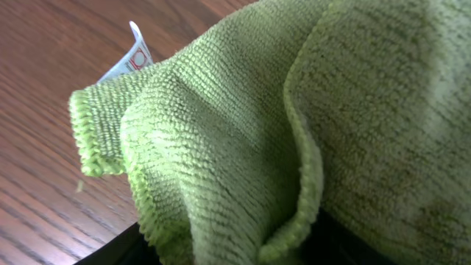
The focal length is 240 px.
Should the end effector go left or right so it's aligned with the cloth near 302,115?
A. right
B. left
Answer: A. right
